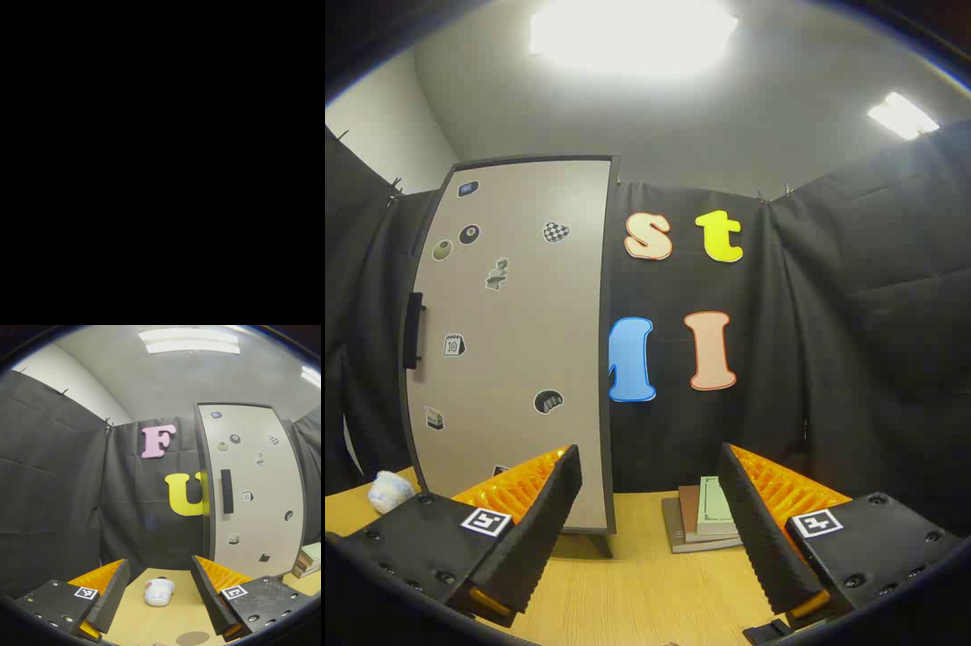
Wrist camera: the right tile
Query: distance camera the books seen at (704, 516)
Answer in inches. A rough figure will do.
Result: I'd say 18 in.
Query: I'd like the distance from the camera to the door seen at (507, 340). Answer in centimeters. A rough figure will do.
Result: 42 cm.
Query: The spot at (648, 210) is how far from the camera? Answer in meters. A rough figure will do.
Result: Looks like 1.14 m.
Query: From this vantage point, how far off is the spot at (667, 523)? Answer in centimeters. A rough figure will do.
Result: 51 cm or so.
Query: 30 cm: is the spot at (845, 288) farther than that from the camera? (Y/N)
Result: Y.
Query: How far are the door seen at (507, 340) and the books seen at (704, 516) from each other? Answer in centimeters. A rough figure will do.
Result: Close to 53 cm.
